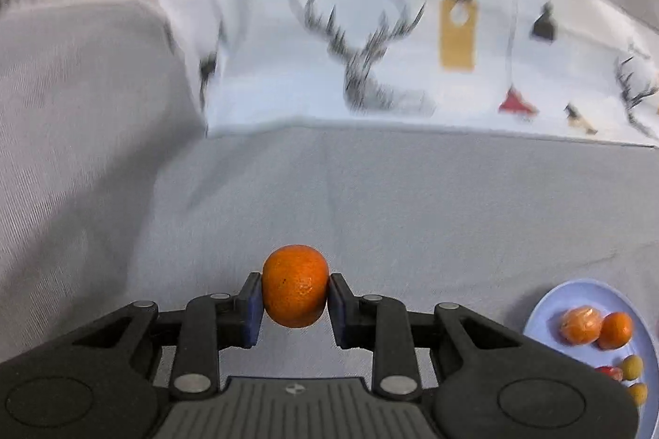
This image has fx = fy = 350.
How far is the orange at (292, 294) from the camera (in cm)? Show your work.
Actual size ≈ 3.5 cm
Edges: (289, 327), (298, 245)
Size in pixels = √((298 − 289)² + (327 − 245)²) = 82 px
Distance from the camera = focal length × actual size ÷ size in pixels = 350 × 3.5 ÷ 82 = 14.9 cm
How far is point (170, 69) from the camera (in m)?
0.279
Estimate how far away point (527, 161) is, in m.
0.373
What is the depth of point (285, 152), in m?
0.358
